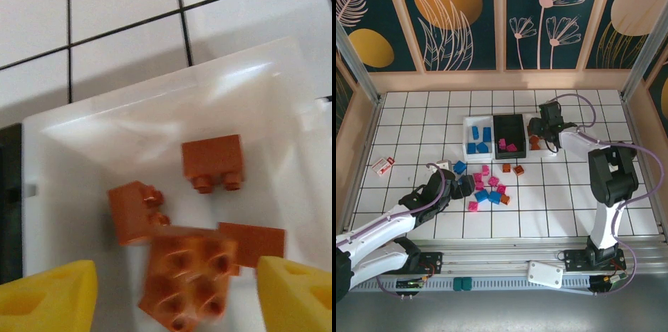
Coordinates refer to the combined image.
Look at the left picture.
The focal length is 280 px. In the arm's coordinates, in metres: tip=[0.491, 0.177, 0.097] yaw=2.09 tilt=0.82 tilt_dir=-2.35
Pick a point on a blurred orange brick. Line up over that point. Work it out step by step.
Blurred orange brick: pixel (189, 278)
Spot straight below the gripper: (195, 271)
Gap right in the picture ≈ -0.003 m
Gap up in the picture ≈ -0.003 m
Picture right, in the arm's axes = (cos(yaw), sin(yaw)) = (cos(2.09), sin(2.09)) = (-0.496, 0.868)
Picture up, in the arm's axes = (-sin(yaw), cos(yaw)) = (-0.868, -0.496)
Move = gap right * picture right + gap up * picture up = -0.003 * (-0.496, 0.868) + (-0.003) * (-0.868, -0.496) = (0.004, -0.001) m
New position = tip + move = (0.491, 0.177) + (0.004, -0.001) = (0.495, 0.176) m
Distance to move = sqrt(0.004^2 + (-0.001)^2) = 0.004 m
Lined up to begin with (within 0.02 m)? 0.004 < 0.02, so yes
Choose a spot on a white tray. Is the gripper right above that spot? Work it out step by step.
White tray: pixel (85, 146)
Spot straight below the gripper: (195, 271)
Gap right in the picture ≈ -0.051 m
Gap up in the picture ≈ 0.059 m
Picture right, in the arm's axes = (cos(yaw), sin(yaw)) = (cos(2.09), sin(2.09)) = (-0.496, 0.868)
Picture up, in the arm's axes = (-sin(yaw), cos(yaw)) = (-0.868, -0.496)
Move = gap right * picture right + gap up * picture up = -0.051 * (-0.496, 0.868) + 0.059 * (-0.868, -0.496) = (-0.026, -0.074) m
New position = tip + move = (0.491, 0.177) + (-0.026, -0.074) = (0.465, 0.103) m
Distance to move = sqrt((-0.026)^2 + (-0.074)^2) = 0.078 m
Lined up (within 0.02 m)? 0.078 >= 0.02, so no
